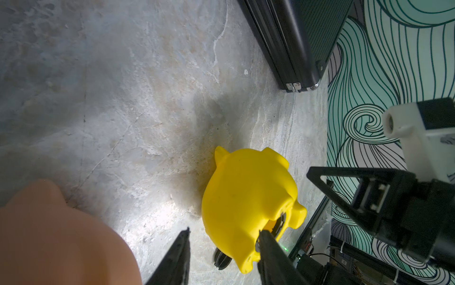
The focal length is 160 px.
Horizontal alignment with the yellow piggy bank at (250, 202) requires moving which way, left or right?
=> right
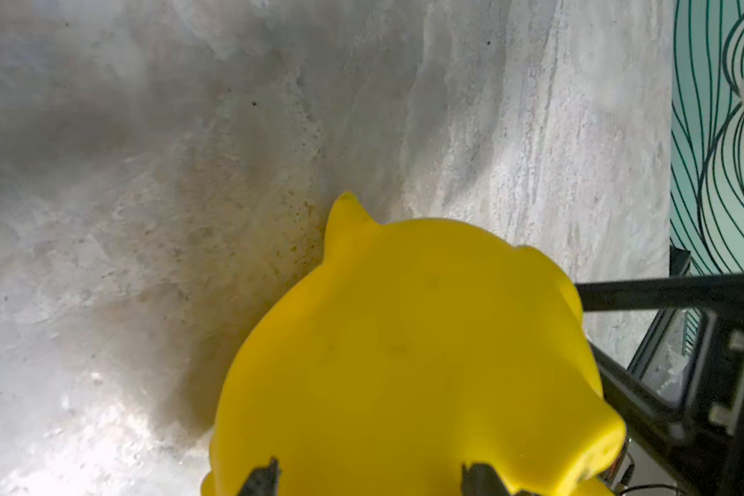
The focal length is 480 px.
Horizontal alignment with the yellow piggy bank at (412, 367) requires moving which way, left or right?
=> right
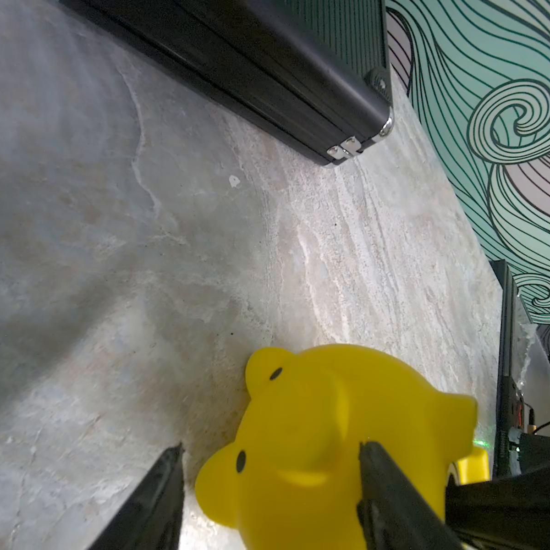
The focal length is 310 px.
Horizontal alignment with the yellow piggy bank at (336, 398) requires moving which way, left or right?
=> right
